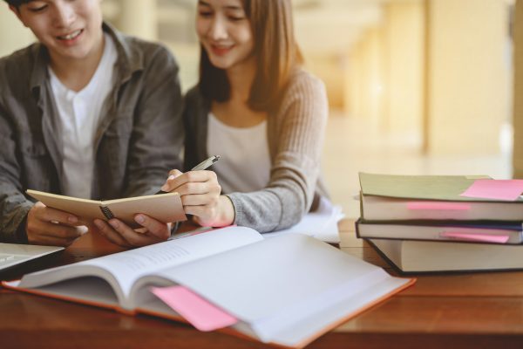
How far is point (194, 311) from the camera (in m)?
0.626
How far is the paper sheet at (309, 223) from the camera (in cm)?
122.3
